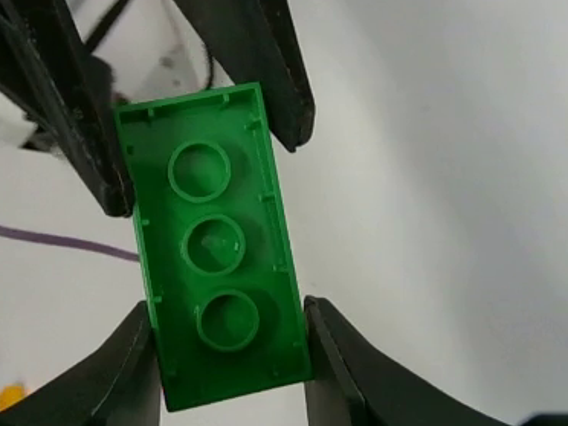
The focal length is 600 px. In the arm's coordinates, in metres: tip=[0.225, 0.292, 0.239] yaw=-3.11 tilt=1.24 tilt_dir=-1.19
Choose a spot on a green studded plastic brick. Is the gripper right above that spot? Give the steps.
Green studded plastic brick: at (220, 277)
Spot straight below the gripper: (566, 340)
Offset right in the image ≈ 0.015 m, after correcting for the viewing angle (in raw pixels, the point is left of the landing spot)
Offset up in the image ≈ 0.004 m
Image right, in the arm's axes = (cos(yaw), sin(yaw)) = (cos(-3.11), sin(-3.11)) = (-1.000, -0.032)
Image up, in the arm's axes = (-sin(yaw), cos(yaw)) = (0.032, -1.000)
Move = offset right × image right + offset up × image up = 0.015 × (-1.000, -0.032) + 0.004 × (0.032, -1.000) = (-0.015, -0.004) m
Goal = tip + move = (0.225, 0.292) + (-0.015, -0.004) = (0.210, 0.288) m
Distance to move = √((-0.015)² + (-0.004)²) = 0.016 m
Lined up (within 0.02 m)? 0.016 < 0.02, so yes
